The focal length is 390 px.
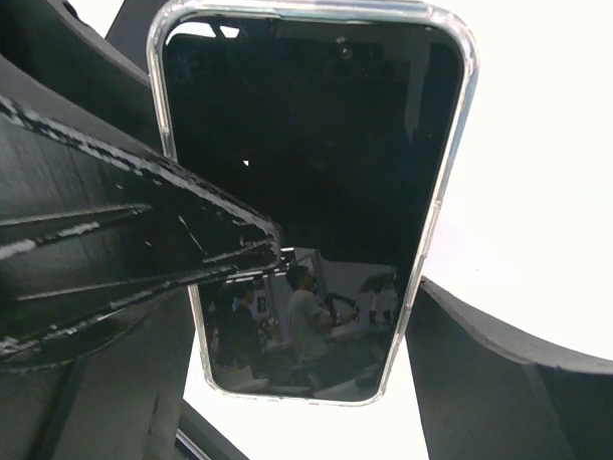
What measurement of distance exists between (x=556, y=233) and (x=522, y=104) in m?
0.094

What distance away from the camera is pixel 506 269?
0.882 feet

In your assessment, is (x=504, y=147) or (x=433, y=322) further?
(x=504, y=147)

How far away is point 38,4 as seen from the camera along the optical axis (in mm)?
110

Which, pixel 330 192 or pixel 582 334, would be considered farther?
pixel 582 334

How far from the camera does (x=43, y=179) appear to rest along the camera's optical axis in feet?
0.259

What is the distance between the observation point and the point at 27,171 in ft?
0.254

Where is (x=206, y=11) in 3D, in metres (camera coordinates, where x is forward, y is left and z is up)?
(0.082, 0.021, 0.046)

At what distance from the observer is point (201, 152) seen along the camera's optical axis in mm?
102

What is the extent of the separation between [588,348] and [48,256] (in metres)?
0.297

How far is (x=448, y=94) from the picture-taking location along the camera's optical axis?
0.092 metres

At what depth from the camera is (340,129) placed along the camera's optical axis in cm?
9.9

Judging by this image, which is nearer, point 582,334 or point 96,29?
point 582,334

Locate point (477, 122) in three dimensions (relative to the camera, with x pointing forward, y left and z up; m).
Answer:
(0.286, -0.125, 0.079)

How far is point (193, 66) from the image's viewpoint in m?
0.090

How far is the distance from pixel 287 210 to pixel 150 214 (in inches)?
1.49

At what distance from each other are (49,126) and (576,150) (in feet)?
0.988

